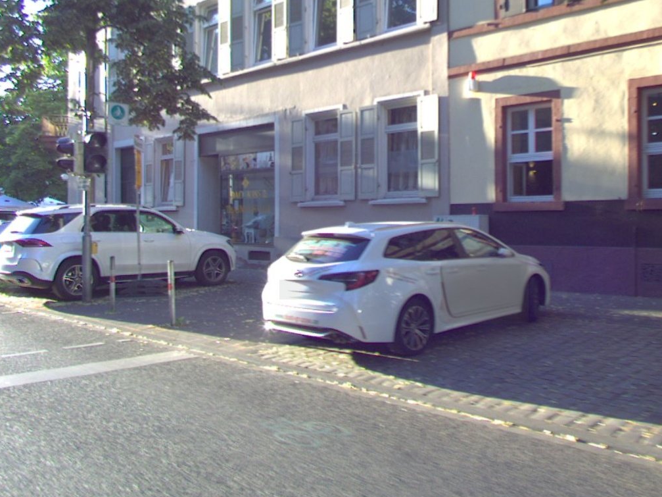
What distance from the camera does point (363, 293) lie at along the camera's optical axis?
22.1 feet

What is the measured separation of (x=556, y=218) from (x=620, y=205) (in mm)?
1230

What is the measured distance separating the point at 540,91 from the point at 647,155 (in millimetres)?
2378

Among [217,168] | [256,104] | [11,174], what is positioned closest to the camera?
[256,104]

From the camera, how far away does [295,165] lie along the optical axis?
57.4ft

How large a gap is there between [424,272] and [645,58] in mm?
6711

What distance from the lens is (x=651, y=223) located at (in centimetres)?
1102

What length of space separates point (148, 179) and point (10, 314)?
1210cm

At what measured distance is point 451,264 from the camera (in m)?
7.74

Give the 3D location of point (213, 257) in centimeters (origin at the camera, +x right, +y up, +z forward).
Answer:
(-257, -19, 1473)

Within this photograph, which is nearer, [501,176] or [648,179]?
[648,179]

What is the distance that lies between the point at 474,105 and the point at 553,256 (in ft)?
11.5

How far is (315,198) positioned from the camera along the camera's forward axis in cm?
1735

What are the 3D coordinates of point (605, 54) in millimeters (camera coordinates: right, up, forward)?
(5011, 3419, 11444)

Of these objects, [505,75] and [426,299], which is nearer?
[426,299]

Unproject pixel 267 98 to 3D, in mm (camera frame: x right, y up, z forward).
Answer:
(-1777, 4088, 18353)

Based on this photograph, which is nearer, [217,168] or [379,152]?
[379,152]

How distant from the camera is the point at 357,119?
15.9 m

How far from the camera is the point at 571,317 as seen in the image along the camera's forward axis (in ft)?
30.5

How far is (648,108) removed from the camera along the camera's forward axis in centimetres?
1113

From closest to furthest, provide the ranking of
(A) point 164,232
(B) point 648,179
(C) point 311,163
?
(B) point 648,179 → (A) point 164,232 → (C) point 311,163

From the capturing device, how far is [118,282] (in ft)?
43.4

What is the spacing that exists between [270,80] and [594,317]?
11.8 metres
